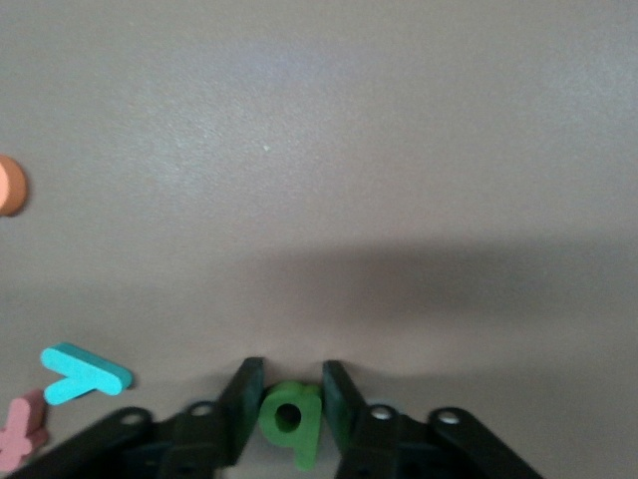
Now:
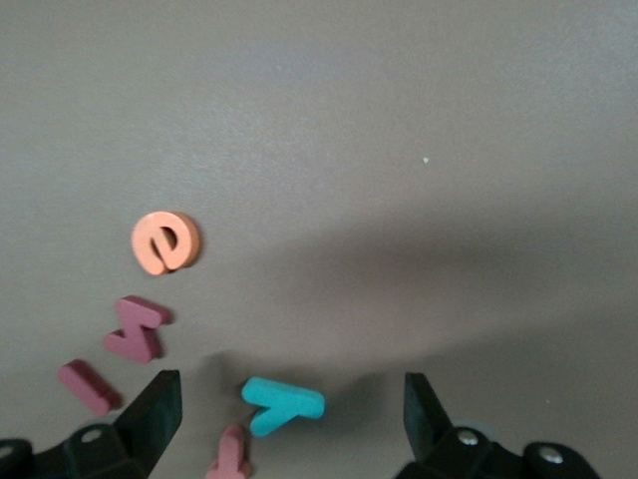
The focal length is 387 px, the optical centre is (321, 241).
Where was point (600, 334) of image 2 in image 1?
[413, 361]
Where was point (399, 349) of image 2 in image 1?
[212, 341]
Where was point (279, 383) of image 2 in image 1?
[86, 354]
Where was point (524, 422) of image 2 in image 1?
[326, 436]
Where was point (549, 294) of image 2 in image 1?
[370, 312]
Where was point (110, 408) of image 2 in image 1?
out of view
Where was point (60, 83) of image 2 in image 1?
out of view
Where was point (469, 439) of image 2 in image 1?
on the gripper
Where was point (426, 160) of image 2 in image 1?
[267, 151]
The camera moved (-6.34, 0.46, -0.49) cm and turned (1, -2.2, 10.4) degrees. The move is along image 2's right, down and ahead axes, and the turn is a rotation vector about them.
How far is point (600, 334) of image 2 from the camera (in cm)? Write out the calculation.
In image 1: (413, 361)
Lens distortion: small
Without the rotation = (413, 361) rotated by (-1, 2.2, -10.4) degrees = (450, 349)
Parallax in x = 450 - 600 = -150 px
Pixels from centre = 450 - 321 = 129 px
Depth = (focal length × move right - pixels from centre × move ahead) / parallax = (387 × (-6.34) - 129 × (-0.49)) / (-150) = (-2453.58 - (-63.21)) / (-150) = -2390.37 / (-150) = 15.9 cm
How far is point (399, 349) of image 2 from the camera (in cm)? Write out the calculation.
In image 1: (212, 341)
Lens distortion: small
Without the rotation = (212, 341) rotated by (-1, 2.2, -10.4) degrees = (248, 364)
Parallax in x = 248 - 399 = -151 px
Pixels from centre = 248 - 321 = -73 px
Depth = (focal length × move right - pixels from centre × move ahead) / parallax = (387 × (-6.34) - (-73) × (-0.49)) / (-151) = (-2453.58 - 35.77) / (-151) = -2489.35 / (-151) = 16.5 cm
